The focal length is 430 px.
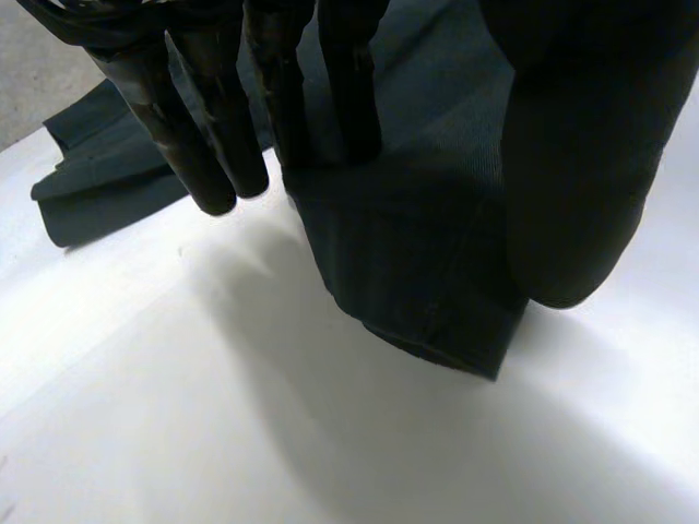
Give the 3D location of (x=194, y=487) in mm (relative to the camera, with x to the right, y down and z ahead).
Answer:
(-49, 70, 133)

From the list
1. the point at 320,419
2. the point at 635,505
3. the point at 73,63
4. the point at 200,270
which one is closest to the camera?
the point at 635,505

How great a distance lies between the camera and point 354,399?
0.438ft

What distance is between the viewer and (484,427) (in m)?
0.12

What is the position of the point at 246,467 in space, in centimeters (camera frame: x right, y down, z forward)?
(-3.2, 6.3, 13.2)

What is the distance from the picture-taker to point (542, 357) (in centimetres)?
12.1

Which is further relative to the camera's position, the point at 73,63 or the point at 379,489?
the point at 73,63

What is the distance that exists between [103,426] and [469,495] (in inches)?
5.29

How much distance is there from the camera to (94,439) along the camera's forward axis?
0.16m

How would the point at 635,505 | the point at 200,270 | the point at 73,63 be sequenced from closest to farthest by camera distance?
1. the point at 635,505
2. the point at 200,270
3. the point at 73,63

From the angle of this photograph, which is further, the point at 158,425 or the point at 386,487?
the point at 158,425

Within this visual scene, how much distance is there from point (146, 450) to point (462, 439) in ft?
0.35

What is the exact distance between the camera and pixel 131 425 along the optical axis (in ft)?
0.51

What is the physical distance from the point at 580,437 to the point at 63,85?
0.75 meters

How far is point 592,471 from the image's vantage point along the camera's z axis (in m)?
0.10

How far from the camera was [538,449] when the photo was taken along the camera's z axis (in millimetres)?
107

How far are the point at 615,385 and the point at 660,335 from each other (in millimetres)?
19

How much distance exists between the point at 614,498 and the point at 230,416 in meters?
0.11

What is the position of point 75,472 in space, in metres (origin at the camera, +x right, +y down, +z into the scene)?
(-0.098, 0.074, 0.152)

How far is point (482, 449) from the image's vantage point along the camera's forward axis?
0.11 metres

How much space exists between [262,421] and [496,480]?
73 mm

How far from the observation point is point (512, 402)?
0.12 metres

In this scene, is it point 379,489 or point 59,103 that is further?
point 59,103
